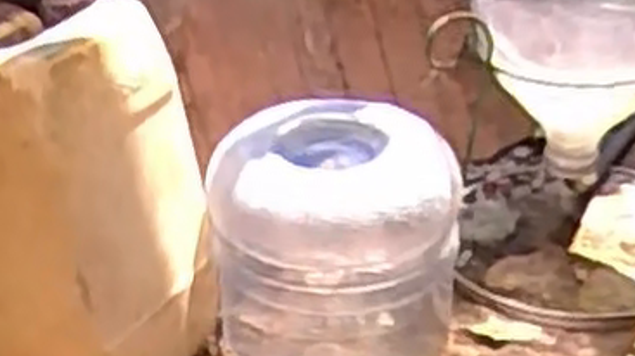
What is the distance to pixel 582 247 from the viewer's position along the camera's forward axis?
1.499 meters

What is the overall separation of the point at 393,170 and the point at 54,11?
1.228 feet

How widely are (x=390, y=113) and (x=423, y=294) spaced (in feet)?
0.625

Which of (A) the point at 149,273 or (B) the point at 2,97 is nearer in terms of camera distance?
(B) the point at 2,97

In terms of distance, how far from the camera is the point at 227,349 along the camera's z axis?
1.384 meters

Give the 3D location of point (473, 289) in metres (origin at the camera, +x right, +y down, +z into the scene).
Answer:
(0.178, 0.128, 1.424)

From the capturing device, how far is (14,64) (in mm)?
1059

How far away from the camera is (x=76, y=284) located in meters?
1.147

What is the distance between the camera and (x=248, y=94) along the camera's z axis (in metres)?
1.462

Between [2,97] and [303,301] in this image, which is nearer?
[2,97]

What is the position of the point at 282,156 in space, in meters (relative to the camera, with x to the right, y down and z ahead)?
(-0.035, -0.022, 1.242)

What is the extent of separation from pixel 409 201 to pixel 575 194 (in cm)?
45.7

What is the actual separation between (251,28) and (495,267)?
0.403m

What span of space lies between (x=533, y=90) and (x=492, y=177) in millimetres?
369

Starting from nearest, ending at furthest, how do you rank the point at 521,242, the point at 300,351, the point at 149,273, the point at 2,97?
the point at 2,97 < the point at 149,273 < the point at 300,351 < the point at 521,242

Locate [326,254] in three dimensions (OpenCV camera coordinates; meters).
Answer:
(0.009, 0.077, 1.238)

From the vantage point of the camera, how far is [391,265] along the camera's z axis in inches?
48.64

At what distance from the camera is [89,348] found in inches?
46.19

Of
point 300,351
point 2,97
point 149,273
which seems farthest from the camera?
point 300,351

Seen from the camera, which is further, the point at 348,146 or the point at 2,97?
the point at 348,146

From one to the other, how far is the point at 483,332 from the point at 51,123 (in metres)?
0.560

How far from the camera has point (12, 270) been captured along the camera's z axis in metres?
1.140

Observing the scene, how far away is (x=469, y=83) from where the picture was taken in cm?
164.0
